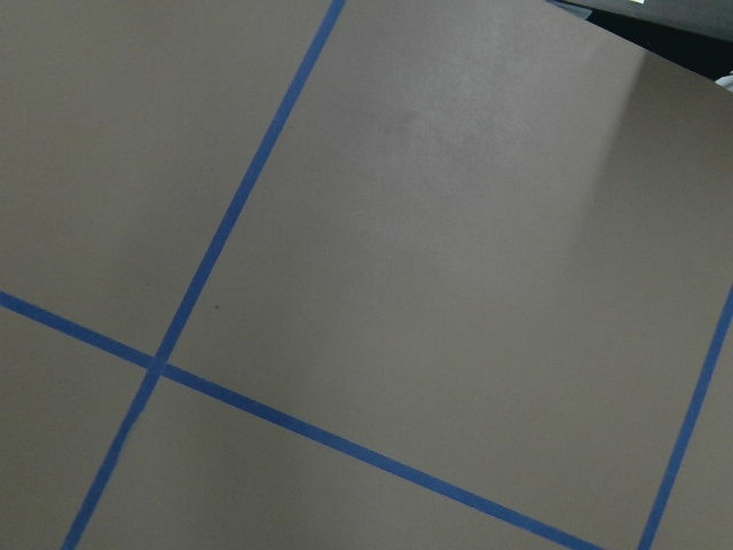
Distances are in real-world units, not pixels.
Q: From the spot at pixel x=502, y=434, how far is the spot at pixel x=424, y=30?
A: 33.1 centimeters
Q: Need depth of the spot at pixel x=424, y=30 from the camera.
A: 43.5 centimeters
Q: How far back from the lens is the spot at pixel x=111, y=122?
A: 40.6 centimeters
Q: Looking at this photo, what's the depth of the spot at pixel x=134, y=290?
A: 39.7 centimeters
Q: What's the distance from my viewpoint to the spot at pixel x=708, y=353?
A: 43.2 centimeters
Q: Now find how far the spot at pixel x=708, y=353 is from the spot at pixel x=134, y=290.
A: 45.8 centimeters
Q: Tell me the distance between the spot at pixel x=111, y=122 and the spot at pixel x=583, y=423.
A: 43.6 centimeters
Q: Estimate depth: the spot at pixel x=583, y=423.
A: 41.8 centimeters
